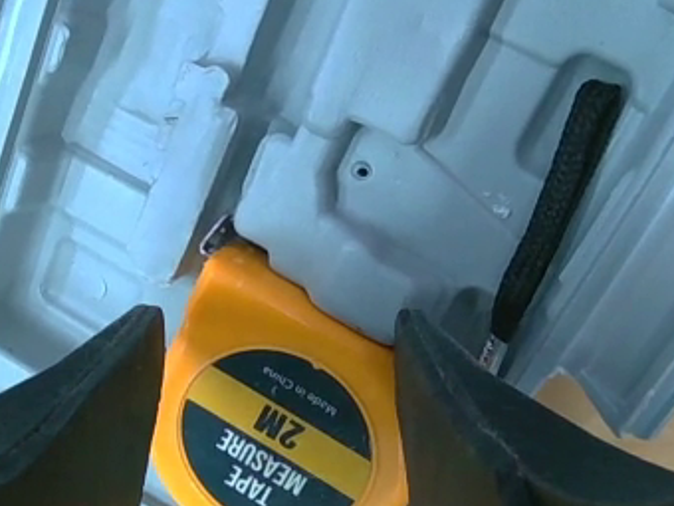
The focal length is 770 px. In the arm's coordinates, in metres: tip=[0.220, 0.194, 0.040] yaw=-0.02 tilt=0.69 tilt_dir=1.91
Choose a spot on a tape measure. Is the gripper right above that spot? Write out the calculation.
Tape measure: pixel (278, 449)
Going straight down, the gripper lands at: (281, 323)
Error right in the picture: about 0.000 m
Error up in the picture: about -0.027 m
Picture right, in the arm's axes = (cos(yaw), sin(yaw)) = (cos(-0.02), sin(-0.02)) = (1.000, -0.020)
Picture up, in the arm's axes = (-sin(yaw), cos(yaw)) = (0.020, 1.000)
Move = error right * picture right + error up * picture up = 0.000 * (1.000, -0.020) + (-0.027) * (0.020, 1.000) = (-0.001, -0.027) m
Goal = tip + move = (0.220, 0.194) + (-0.001, -0.027) = (0.219, 0.167) m
Distance to move = sqrt((-0.001)^2 + (-0.027)^2) = 0.027 m
Lined up (within 0.02 m)? 0.027 >= 0.02, so no
